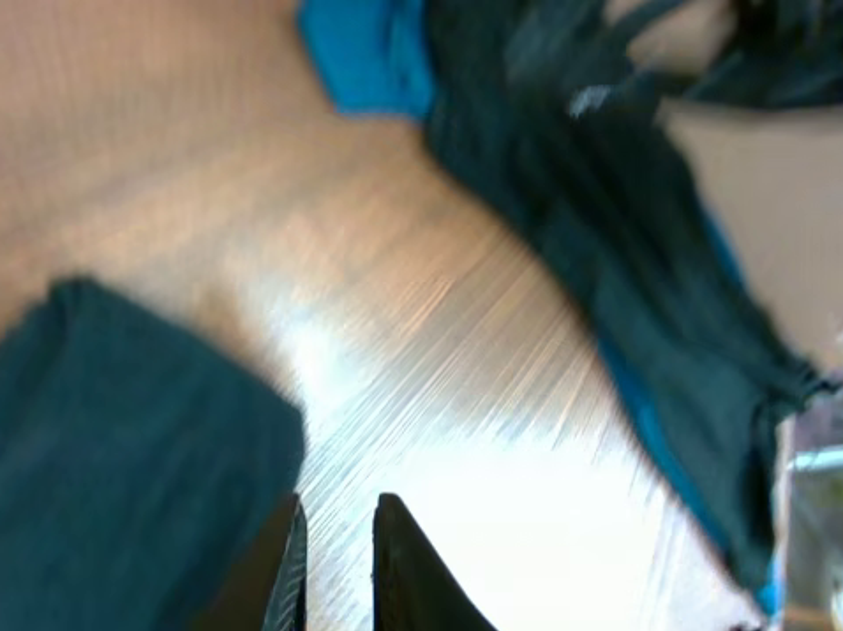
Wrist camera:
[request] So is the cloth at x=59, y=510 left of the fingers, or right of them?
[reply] left
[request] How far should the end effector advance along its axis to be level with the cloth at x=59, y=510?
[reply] 8.5 centimeters
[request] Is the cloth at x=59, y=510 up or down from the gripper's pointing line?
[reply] down
